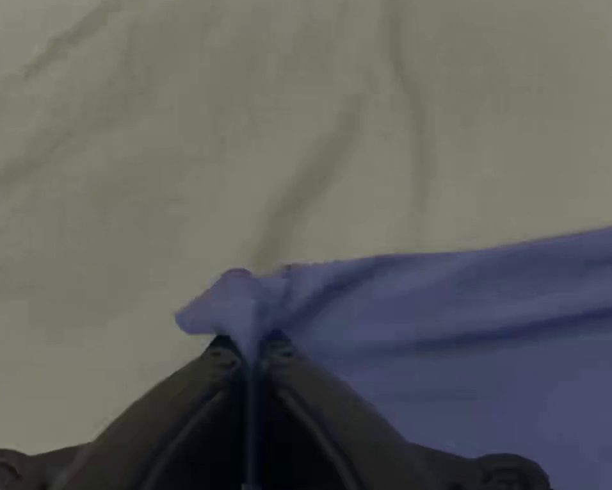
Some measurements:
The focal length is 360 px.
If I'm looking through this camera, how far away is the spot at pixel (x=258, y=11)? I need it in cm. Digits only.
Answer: 18.2
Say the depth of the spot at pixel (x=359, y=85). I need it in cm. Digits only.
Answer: 17.2
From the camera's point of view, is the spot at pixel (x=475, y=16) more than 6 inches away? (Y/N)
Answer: Y
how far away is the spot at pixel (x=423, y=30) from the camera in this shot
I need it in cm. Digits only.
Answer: 19.0
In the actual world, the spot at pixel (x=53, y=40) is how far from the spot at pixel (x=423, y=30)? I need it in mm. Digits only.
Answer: 238
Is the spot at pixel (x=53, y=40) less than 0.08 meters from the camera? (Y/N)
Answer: N
